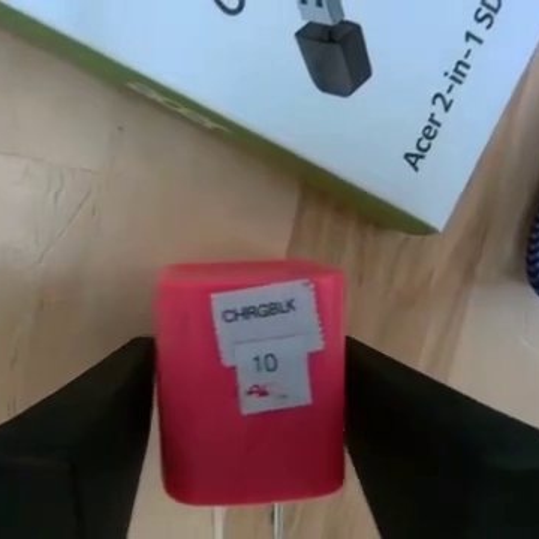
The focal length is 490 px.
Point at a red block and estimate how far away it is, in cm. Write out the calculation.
Position in the image: (256, 457)
Edges: (157, 385), (343, 380)
Apparent size = √((343 - 157)² + (385 - 380)²) = 186 px
Physical size ≈ 3.1 cm
Depth = focal length · physical size / apparent size = 490 · 3.1 / 186 = 8.2 cm
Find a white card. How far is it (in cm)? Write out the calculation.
Position in the image: (261, 313)
Edges: (216, 330), (317, 313)
Apparent size = √((317 - 216)² + (330 - 313)²) = 102 px
Physical size ≈ 1.6 cm
Depth = focal length · physical size / apparent size = 490 · 1.6 / 102 = 7.7 cm
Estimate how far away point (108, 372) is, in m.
0.084
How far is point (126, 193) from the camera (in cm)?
10.4
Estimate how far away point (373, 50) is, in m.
0.092
